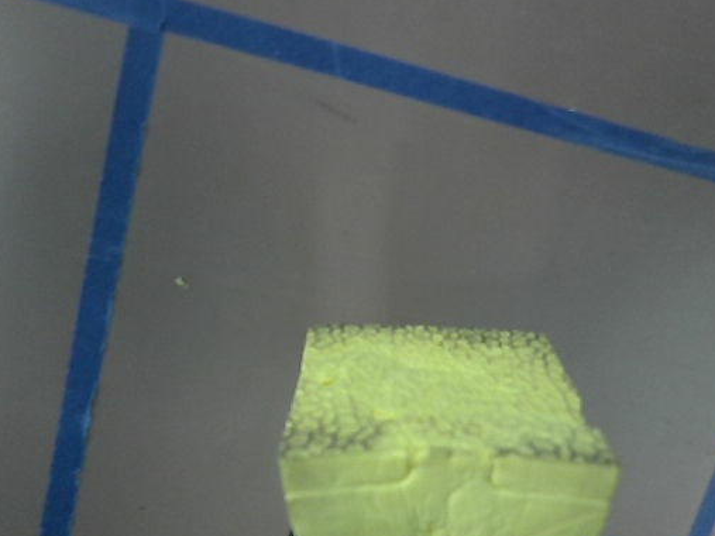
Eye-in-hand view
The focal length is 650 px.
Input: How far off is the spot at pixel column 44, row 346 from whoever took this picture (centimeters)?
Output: roughly 21.3 cm
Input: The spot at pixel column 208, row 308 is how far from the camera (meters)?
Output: roughly 0.216 m
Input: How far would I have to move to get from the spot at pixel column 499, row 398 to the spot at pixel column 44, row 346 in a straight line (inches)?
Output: roughly 6.0 in
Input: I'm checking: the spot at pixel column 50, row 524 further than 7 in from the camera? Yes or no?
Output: yes
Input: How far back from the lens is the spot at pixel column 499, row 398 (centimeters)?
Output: roughly 13.4 cm
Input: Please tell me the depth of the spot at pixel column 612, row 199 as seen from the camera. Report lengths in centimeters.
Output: roughly 22.3 cm
